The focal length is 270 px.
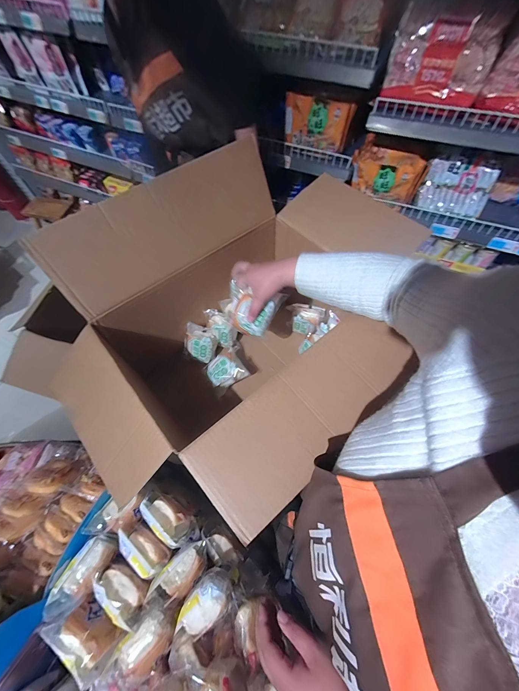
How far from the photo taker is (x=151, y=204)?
1.742 ft

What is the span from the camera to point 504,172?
3.361ft

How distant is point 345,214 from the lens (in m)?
0.647

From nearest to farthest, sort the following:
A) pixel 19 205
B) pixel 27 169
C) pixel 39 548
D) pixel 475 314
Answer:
1. pixel 475 314
2. pixel 39 548
3. pixel 27 169
4. pixel 19 205

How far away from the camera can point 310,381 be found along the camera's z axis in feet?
1.530

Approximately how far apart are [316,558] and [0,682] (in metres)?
0.602

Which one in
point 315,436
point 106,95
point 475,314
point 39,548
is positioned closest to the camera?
point 475,314

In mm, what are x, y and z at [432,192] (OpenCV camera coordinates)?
(664, -572, 1073)

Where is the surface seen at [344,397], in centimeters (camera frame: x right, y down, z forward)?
(14.9, 9.6, 45.7)

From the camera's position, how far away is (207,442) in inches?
16.32

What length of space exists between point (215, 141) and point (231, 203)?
355 mm

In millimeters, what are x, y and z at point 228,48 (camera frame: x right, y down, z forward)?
(-98, -959, 969)

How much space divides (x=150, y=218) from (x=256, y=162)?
0.266m

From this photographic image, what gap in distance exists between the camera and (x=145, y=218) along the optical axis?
53.6 cm

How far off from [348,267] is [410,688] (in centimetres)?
45.7

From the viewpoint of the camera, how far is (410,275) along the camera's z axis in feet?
1.255

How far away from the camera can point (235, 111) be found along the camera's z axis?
1.081m

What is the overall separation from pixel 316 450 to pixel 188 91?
3.058ft

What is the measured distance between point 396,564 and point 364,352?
34.4cm

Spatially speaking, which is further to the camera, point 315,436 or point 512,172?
point 512,172

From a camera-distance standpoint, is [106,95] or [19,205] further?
[19,205]

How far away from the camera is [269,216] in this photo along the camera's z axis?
26.76 inches

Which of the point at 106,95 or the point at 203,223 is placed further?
the point at 106,95
